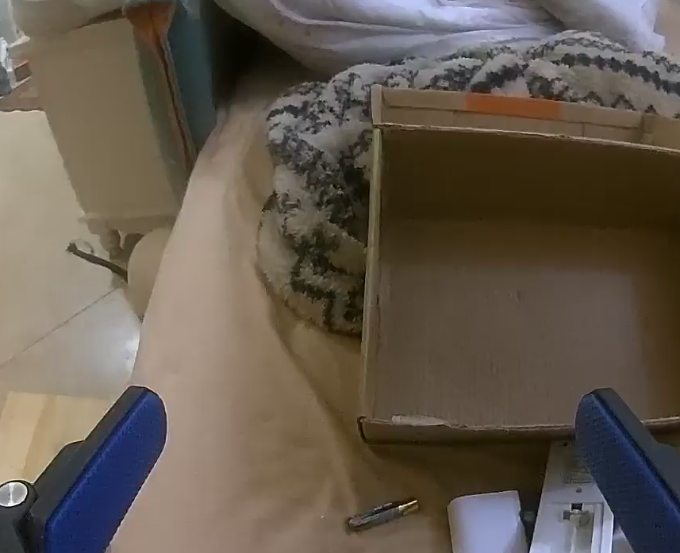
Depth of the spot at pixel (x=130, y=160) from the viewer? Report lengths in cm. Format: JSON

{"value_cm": 88.1}

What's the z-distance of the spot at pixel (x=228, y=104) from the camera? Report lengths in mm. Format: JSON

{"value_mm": 654}

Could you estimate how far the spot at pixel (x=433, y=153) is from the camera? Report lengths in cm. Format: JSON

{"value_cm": 31.8}

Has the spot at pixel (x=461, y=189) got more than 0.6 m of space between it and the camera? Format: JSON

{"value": false}

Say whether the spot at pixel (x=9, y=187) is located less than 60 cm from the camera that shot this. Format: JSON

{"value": false}

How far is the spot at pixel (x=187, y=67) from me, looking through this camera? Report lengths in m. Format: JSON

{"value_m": 0.534}

